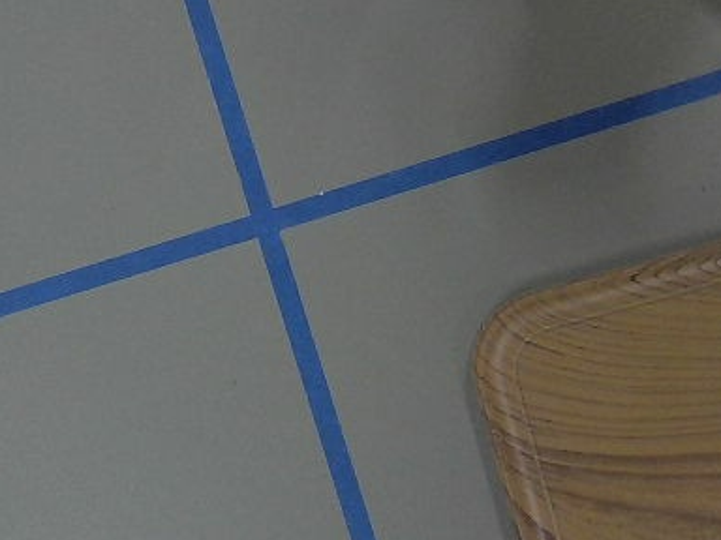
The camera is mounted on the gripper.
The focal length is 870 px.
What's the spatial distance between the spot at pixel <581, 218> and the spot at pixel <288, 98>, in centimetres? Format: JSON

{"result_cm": 13.6}

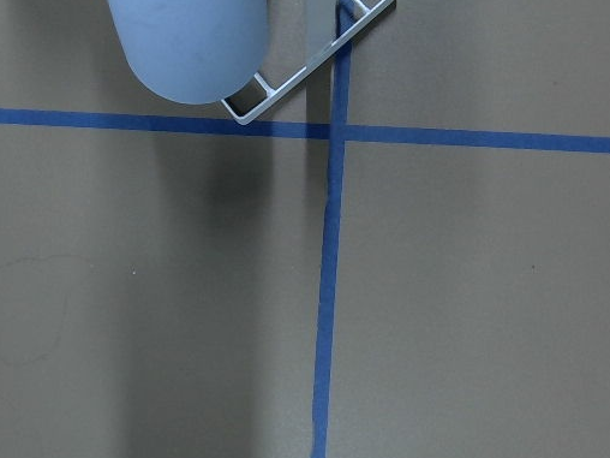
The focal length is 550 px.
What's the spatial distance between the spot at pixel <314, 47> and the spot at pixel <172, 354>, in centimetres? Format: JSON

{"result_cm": 21.2}

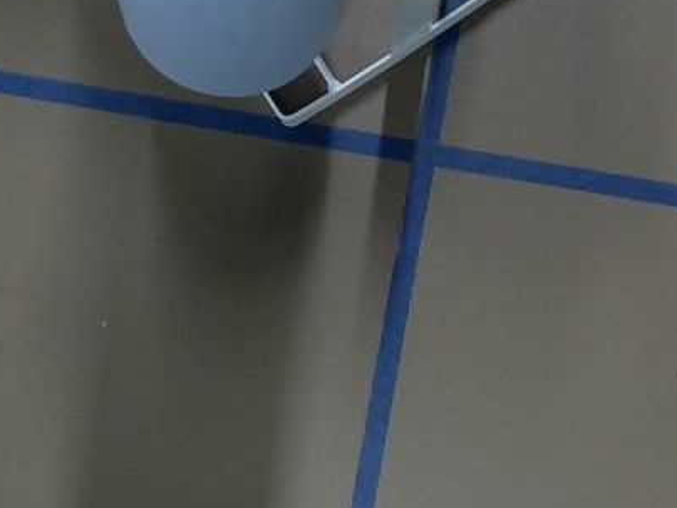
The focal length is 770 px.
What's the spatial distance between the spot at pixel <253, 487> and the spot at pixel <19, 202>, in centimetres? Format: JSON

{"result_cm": 16.3}

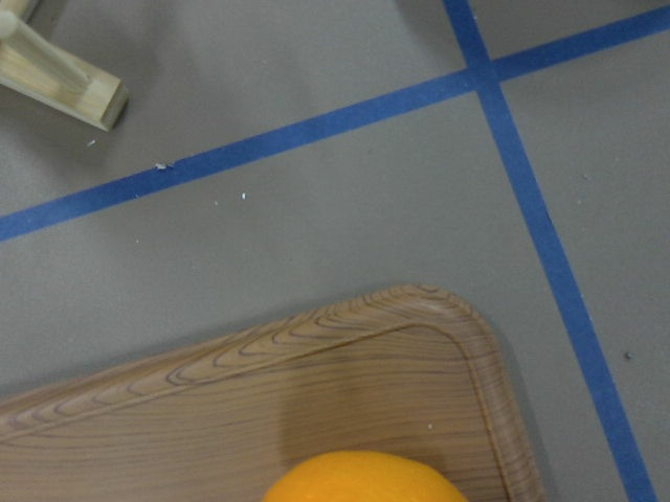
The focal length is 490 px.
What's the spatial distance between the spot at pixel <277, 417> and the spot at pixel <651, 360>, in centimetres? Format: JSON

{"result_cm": 14.1}

